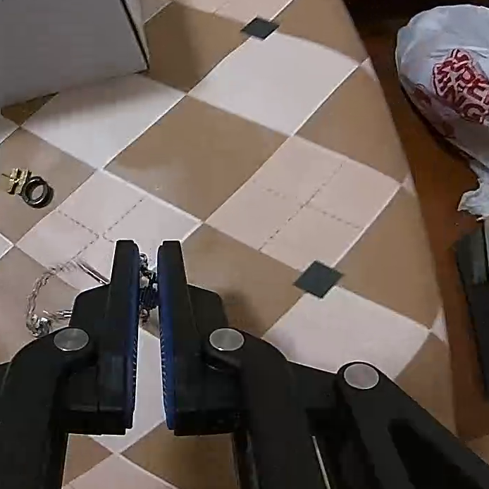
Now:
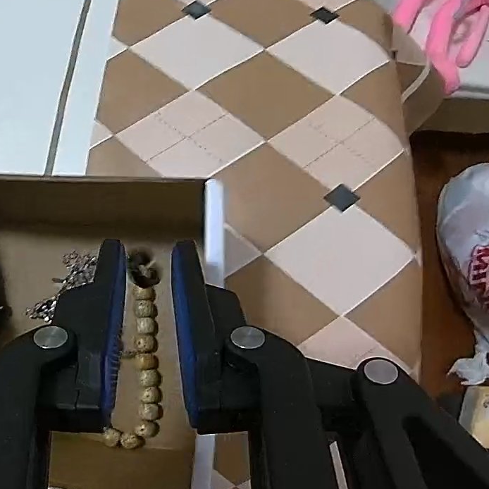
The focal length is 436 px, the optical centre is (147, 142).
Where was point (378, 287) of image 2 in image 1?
out of view
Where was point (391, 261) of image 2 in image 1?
out of view
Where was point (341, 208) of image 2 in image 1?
out of view
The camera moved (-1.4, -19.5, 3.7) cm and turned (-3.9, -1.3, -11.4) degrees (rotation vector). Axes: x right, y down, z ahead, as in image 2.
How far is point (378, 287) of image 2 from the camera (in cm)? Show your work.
Match in image 1: out of view, so can't triangulate
Depth ≈ 18.4 cm
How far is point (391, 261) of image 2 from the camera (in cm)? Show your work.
Match in image 1: out of view, so can't triangulate
Depth ≈ 18.7 cm
